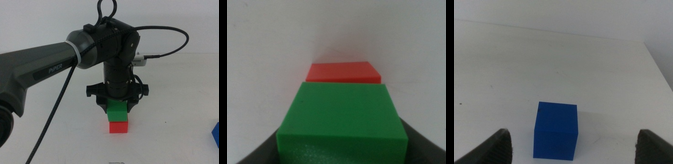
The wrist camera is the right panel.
1. Measure longest side of the blue cube at column 555, row 129.
6.8cm.
2. To pick up the blue cube at column 555, row 129, how wide is it across?
4.8cm.
3. Tell me the distance from the viewpoint to the blue cube at column 555, row 129.
23.9cm.
